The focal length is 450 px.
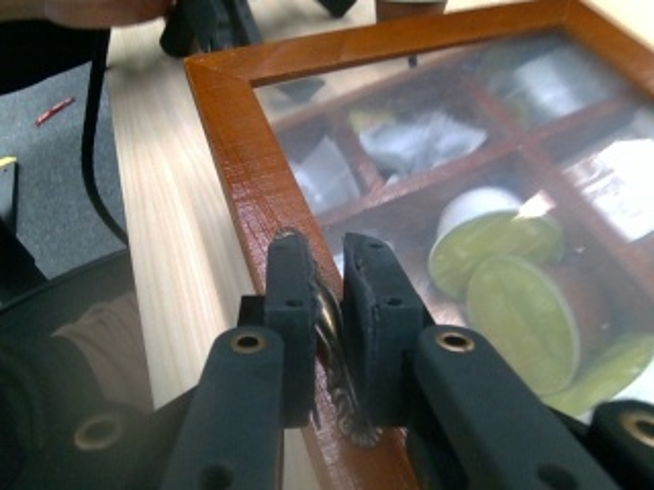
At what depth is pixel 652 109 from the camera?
210 millimetres

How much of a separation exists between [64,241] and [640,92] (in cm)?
128.7

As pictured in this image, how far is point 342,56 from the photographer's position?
0.23 m

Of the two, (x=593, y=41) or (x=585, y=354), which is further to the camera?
(x=593, y=41)

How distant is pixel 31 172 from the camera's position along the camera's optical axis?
1322mm

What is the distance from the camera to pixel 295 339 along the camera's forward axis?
8.0 cm

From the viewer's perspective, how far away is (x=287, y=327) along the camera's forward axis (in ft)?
0.26

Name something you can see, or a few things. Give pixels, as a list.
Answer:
- small metal clasp (334, 354)

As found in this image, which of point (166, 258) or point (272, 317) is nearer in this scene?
point (272, 317)

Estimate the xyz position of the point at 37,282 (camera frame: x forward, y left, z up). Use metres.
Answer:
(0.436, 0.302, -0.040)

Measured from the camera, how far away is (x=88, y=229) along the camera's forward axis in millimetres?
1174

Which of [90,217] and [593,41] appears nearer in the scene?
[593,41]

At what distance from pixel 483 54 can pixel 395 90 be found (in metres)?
0.06

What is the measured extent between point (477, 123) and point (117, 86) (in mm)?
291

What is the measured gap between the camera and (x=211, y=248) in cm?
26.0

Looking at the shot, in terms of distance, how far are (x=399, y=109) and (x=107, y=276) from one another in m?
0.34

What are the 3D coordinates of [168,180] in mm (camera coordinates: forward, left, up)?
(293, 108, 44)

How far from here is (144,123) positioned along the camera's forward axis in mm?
325
